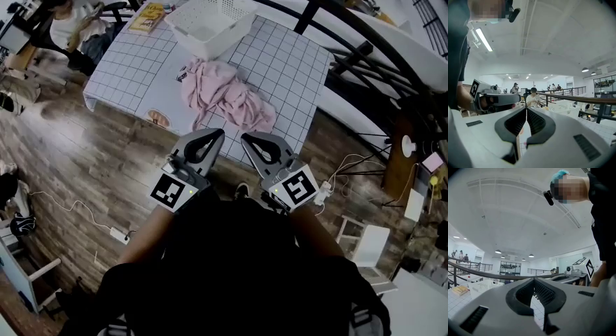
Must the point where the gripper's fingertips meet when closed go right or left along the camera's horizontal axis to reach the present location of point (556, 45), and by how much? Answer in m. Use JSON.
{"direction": "right", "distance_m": 1.505}

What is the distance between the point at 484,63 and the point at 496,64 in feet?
3.47

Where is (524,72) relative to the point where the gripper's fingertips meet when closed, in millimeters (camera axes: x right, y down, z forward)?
(-433, -763, 2999)

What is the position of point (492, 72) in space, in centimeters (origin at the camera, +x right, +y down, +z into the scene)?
(-256.4, -75.6, 255.8)

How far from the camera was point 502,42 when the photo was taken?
181.1 centimetres

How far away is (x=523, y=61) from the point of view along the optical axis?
122.26 inches

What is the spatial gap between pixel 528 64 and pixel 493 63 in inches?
96.99

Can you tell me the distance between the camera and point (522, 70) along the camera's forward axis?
307.0cm

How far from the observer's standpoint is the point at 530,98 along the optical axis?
1.51 meters

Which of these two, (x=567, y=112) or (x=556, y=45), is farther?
(x=556, y=45)

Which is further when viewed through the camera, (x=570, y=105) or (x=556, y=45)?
(x=556, y=45)

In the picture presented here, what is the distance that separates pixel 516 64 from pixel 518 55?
712mm

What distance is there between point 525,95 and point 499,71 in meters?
2.41

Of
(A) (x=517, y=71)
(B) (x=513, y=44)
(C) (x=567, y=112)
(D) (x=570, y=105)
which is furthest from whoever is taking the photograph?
(A) (x=517, y=71)

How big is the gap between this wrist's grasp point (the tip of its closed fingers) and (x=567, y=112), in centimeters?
54.3

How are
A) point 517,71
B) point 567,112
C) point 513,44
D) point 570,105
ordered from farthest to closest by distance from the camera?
point 517,71, point 513,44, point 570,105, point 567,112

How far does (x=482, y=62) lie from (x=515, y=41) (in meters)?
2.81

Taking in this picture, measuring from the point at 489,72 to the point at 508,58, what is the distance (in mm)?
1637

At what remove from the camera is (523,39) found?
1.89 metres

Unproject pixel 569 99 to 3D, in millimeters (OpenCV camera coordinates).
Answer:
(692, 282, 772)

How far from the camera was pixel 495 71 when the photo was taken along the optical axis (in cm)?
262.8

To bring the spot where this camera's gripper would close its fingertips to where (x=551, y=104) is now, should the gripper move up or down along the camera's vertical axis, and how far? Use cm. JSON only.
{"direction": "down", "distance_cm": 23.5}

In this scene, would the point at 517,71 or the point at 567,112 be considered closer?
the point at 567,112

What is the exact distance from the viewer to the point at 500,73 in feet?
8.85

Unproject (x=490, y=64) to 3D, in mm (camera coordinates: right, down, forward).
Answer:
(-2821, -1315, 2543)

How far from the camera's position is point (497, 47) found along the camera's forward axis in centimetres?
196.2

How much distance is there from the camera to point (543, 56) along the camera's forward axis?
11.181 feet
